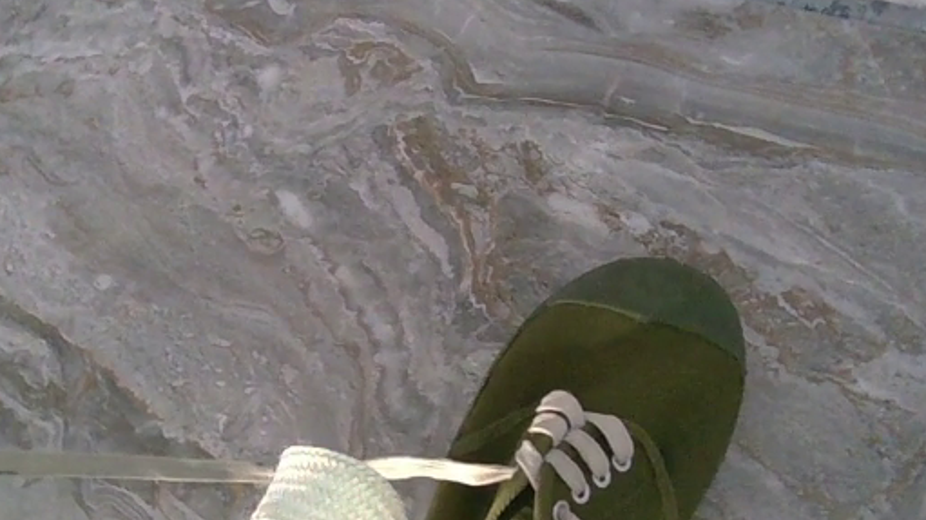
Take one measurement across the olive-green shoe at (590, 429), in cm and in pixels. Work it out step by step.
Physical size ≈ 9.6 cm
Edges: (488, 378), (705, 486)
Apparent size = sqrt((705 - 488)^2 + (486 - 378)^2) = 242 px
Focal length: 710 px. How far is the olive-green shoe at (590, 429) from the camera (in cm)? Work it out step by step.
Depth = focal length * physical size / apparent size = 710 * 9.6 / 242 = 28.2 cm
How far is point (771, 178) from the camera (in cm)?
38.0
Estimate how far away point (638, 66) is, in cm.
42.8
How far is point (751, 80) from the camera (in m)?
0.41
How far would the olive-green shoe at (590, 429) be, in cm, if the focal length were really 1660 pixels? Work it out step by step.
Depth = focal length * physical size / apparent size = 1660 * 9.6 / 242 = 65.9 cm
